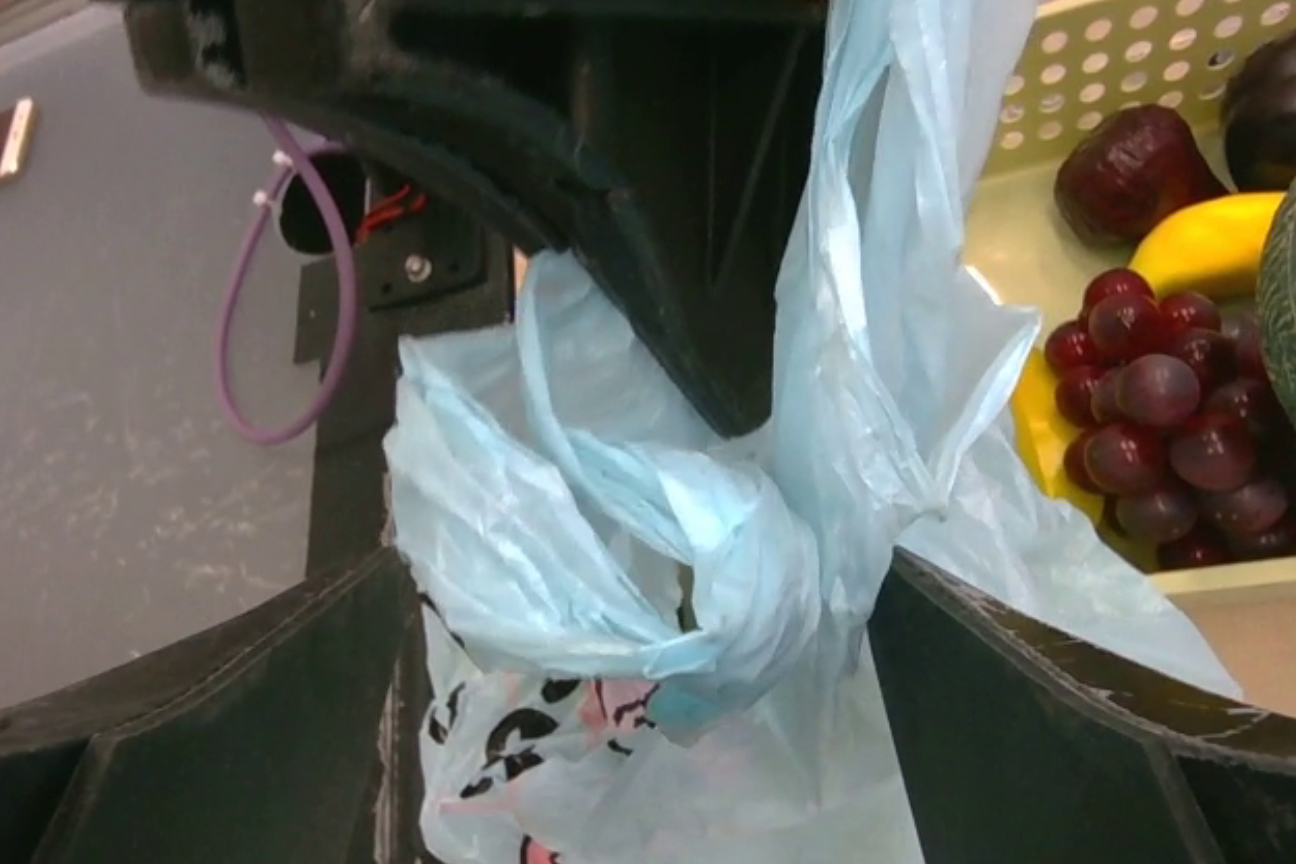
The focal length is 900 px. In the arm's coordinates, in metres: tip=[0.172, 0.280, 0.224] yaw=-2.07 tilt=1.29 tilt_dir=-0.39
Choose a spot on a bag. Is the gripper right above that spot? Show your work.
Bag: at (571, 533)
Where the gripper would land: (629, 571)
Offset right in the image ~ 0.005 m (measured in the arm's xy plane; from this camera angle, the point appears left of the landing spot)
Offset up in the image ~ -0.005 m (measured in the arm's xy plane; from this camera angle, the point appears above the landing spot)
Image right, in the arm's axes = (cos(yaw), sin(yaw)) = (cos(-2.07), sin(-2.07)) = (-0.479, -0.878)
Image up, in the arm's axes = (-sin(yaw), cos(yaw)) = (0.878, -0.479)
Move = offset right * image right + offset up * image up = 0.005 * (-0.479, -0.878) + (-0.005) * (0.878, -0.479) = (-0.007, -0.002) m
Target = tip + move = (0.172, 0.280) + (-0.007, -0.002) = (0.165, 0.278) m
Length of the move = sqrt((-0.007)**2 + (-0.002)**2) = 0.007 m
Lined up (within 0.02 m)? 0.007 < 0.02, so yes
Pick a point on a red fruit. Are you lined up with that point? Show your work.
Red fruit: at (1127, 326)
Where the gripper would land: (629, 571)
Offset right in the image ~ 0.111 m
Offset up in the image ~ 0.101 m
Image right, in the arm's axes = (cos(yaw), sin(yaw)) = (cos(-2.07), sin(-2.07)) = (-0.479, -0.878)
Image up, in the arm's axes = (-sin(yaw), cos(yaw)) = (0.878, -0.479)
Move = offset right * image right + offset up * image up = 0.111 * (-0.479, -0.878) + 0.101 * (0.878, -0.479) = (0.036, -0.146) m
Target = tip + move = (0.172, 0.280) + (0.036, -0.146) = (0.208, 0.134) m
Length of the move = sqrt(0.036**2 + (-0.146)**2) = 0.150 m
Lined up (within 0.02 m)? 0.150 >= 0.02, so no
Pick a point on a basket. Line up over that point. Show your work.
Basket: at (1133, 46)
Where the gripper would land: (629, 571)
Offset right in the image ~ 0.142 m
Offset up in the image ~ 0.224 m
Image right, in the arm's axes = (cos(yaw), sin(yaw)) = (cos(-2.07), sin(-2.07)) = (-0.479, -0.878)
Image up, in the arm's axes = (-sin(yaw), cos(yaw)) = (0.878, -0.479)
Move = offset right * image right + offset up * image up = 0.142 * (-0.479, -0.878) + 0.224 * (0.878, -0.479) = (0.129, -0.232) m
Target = tip + move = (0.172, 0.280) + (0.129, -0.232) = (0.301, 0.048) m
Length of the move = sqrt(0.129**2 + (-0.232)**2) = 0.265 m
Lined up before the move (within 0.02 m)? 0.265 >= 0.02, so no
